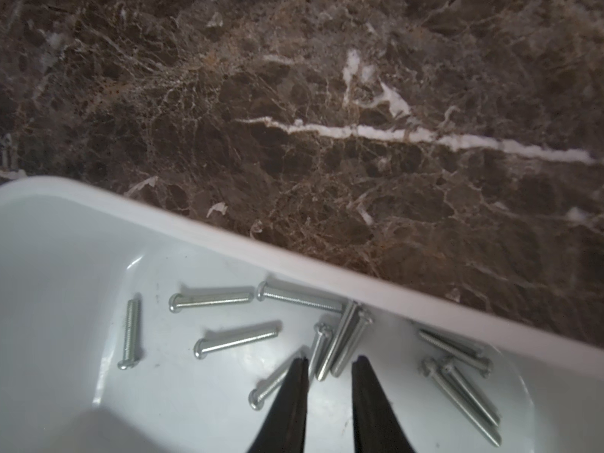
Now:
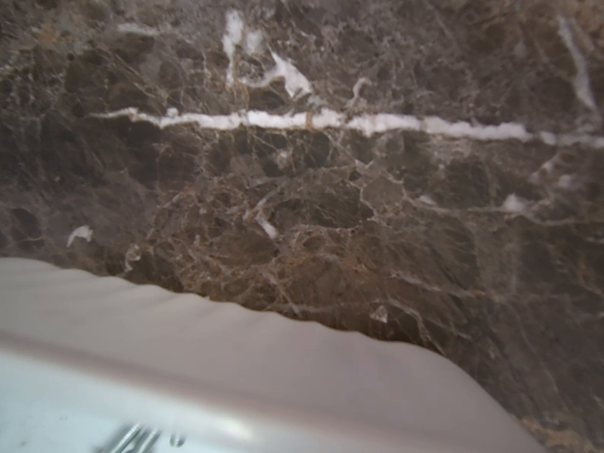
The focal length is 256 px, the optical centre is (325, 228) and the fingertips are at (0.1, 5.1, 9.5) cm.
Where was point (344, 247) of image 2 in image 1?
[427, 237]
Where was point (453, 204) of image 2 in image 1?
[523, 210]
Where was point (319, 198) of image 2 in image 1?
[410, 197]
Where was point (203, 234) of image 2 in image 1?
[313, 217]
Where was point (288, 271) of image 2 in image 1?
[379, 252]
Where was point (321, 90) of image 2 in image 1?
[418, 113]
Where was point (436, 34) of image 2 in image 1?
[517, 75]
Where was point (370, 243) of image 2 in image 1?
[449, 236]
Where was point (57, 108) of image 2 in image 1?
[211, 113]
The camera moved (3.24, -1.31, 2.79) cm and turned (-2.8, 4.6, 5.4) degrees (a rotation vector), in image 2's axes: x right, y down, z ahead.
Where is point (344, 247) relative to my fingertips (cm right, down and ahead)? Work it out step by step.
Match in image 1: (427, 237)
Lens distortion: small
Corrected for the turn = (427, 237) rotated by (2.8, -4.6, -5.4) degrees = (404, 216)
Disparity in x = 404 - 344 = 60 px
Pixels from centre = 404 - 325 = 79 px
Depth = (focal length · move right - pixels from centre · move ahead) / disparity = (256 · 3.24 - 79 · 2.79) / 60 = (829.44 - 220.41) / 60 = 609.03 / 60 = 10.2 cm
Right of the camera = (x - centre x) · depth / focal length = (344 - 325) · 10.2 / 256 = 0.8 cm
Down from the camera = (y - centre y) · depth / focal length = (247 - 228) · 10.2 / 256 = 0.8 cm
Offset = (right, down, depth) - fingertips = (0.8, 0.8, 10.2) - (0.1, 5.1, 9.5) = (0.7, -4.3, 0.7) cm
Would closing now pinch that exact spot? no
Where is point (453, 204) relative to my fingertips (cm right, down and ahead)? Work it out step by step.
Match in image 1: (523, 210)
Lens distortion: small
Corrected for the turn = (523, 210) rotated by (2.8, -4.6, -5.4) degrees = (490, 182)
Disparity in x = 490 - 453 = 37 px
Pixels from centre = 490 - 325 = 165 px
Depth = (focal length · move right - pixels from centre · move ahead) / disparity = (256 · 3.24 - 165 · 2.79) / 37 = (829.44 - 460.35) / 37 = 369.09 / 37 = 10.0 cm
Right of the camera = (x - centre x) · depth / focal length = (453 - 325) · 10.0 / 256 = 5.0 cm
Down from the camera = (y - centre y) · depth / focal length = (204 - 228) · 10.0 / 256 = -0.9 cm
Offset = (right, down, depth) - fingertips = (5.0, -0.9, 10.0) - (0.1, 5.1, 9.5) = (4.9, -6.0, 0.5) cm
Would closing now pinch that exact spot? no
